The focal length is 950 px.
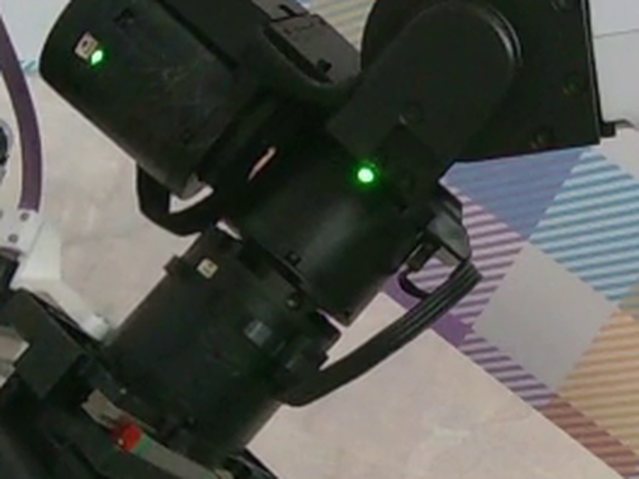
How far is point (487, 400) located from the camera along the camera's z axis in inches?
25.45

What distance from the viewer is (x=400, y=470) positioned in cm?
52.4

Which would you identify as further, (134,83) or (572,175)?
(572,175)

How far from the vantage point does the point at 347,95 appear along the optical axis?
277mm

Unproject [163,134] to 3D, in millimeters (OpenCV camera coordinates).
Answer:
(-44, -30, 292)

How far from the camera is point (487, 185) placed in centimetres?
76.1

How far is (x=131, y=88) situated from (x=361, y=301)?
0.091 m

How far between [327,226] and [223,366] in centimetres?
5.1

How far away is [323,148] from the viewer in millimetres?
290

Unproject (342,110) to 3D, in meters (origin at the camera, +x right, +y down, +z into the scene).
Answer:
(0.007, -0.035, 0.272)

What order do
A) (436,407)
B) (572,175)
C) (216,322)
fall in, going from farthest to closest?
(572,175), (436,407), (216,322)

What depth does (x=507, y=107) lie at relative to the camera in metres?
0.264

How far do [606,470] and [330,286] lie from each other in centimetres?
42.4

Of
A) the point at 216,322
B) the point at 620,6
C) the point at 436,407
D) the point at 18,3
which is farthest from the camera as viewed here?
the point at 18,3

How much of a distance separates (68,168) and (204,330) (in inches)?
16.00

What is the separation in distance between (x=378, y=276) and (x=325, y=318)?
2.4cm

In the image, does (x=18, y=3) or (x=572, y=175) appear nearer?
(x=572, y=175)

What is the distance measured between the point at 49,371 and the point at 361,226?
99mm

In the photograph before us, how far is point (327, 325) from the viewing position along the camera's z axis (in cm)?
29.9

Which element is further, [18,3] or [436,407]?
[18,3]

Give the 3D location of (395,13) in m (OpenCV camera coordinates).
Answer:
(0.022, -0.061, 0.270)

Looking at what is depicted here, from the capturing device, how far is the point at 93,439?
0.895 ft

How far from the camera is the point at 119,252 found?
23.50 inches
